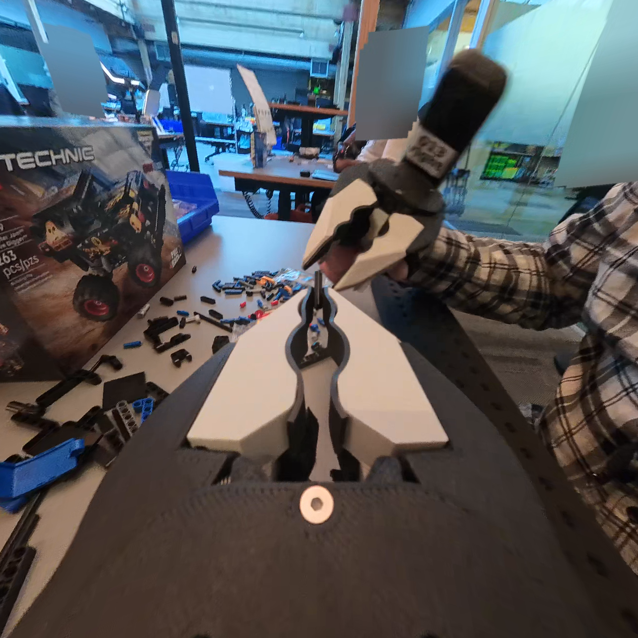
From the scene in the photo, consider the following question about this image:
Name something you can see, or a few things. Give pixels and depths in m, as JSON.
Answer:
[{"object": "thin black plastic axle rod", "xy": [317, 284], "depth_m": 0.135}, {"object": "pale grey table", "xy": [241, 241], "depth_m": 0.555}, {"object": "open blue plastic storage bin", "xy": [195, 199], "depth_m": 0.606}]

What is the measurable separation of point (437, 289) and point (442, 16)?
6.06 m

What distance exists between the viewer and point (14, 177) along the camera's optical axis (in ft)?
0.62

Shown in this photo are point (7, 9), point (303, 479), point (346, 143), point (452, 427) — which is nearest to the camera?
point (452, 427)

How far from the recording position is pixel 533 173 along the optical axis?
11.187 ft

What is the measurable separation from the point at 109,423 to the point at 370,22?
4.27 meters

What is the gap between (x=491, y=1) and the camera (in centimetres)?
278.0

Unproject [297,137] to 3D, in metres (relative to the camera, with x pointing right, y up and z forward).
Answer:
(-0.345, 2.925, 4.304)

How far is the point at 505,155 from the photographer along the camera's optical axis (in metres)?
3.49

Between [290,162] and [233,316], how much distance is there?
210.4 cm

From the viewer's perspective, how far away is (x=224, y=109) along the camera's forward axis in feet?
15.58

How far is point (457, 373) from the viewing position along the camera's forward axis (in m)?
0.27

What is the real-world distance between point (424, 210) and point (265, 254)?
1.155 ft

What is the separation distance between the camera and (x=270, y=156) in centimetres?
222.5

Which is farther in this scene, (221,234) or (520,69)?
(520,69)

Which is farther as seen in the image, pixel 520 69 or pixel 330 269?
pixel 520 69

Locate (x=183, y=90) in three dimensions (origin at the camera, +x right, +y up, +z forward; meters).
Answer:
(-0.620, 1.048, 1.226)

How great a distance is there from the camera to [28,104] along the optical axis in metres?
2.84
